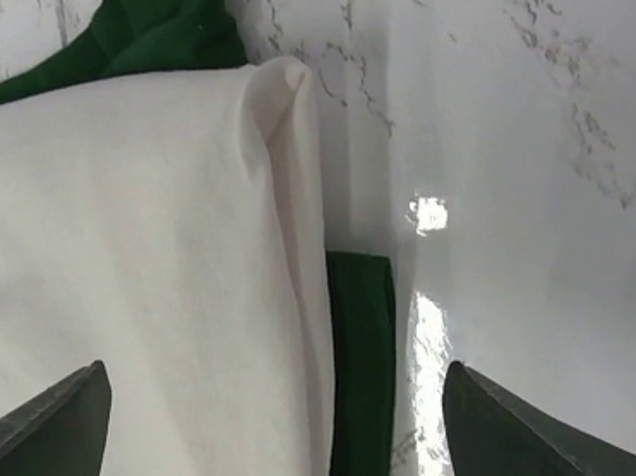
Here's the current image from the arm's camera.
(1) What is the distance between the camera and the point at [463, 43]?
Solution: about 174mm
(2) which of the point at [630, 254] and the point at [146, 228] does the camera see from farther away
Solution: the point at [146, 228]
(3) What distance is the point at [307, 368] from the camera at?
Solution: about 179mm
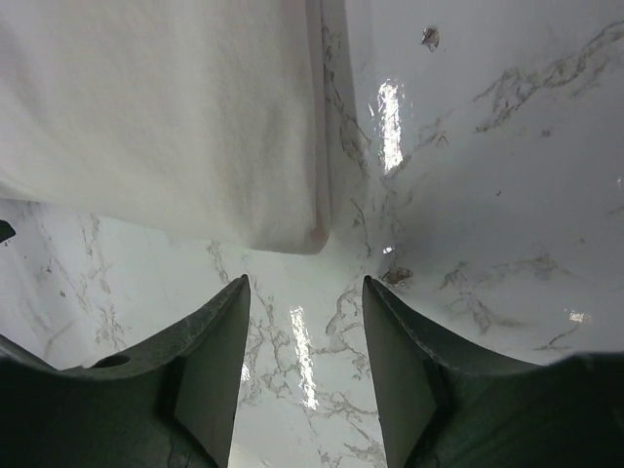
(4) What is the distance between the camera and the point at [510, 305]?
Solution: about 129mm
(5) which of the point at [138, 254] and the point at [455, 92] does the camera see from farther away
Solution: the point at [138, 254]
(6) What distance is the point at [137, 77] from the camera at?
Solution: about 132mm
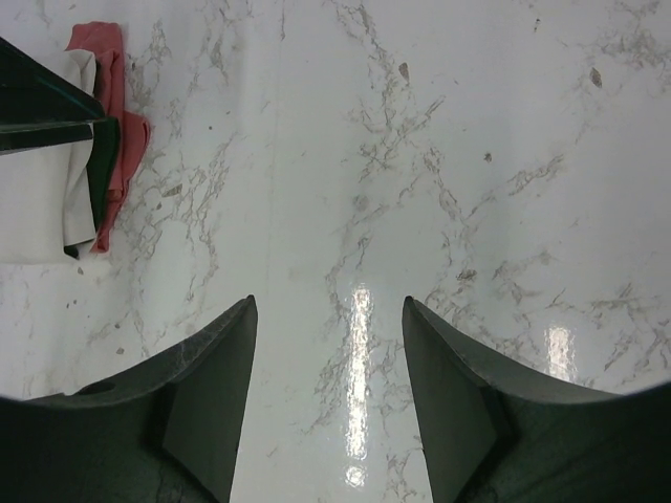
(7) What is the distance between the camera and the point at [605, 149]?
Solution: about 255mm
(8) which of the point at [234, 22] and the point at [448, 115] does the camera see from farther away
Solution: the point at [234, 22]
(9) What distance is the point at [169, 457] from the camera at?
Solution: about 72mm
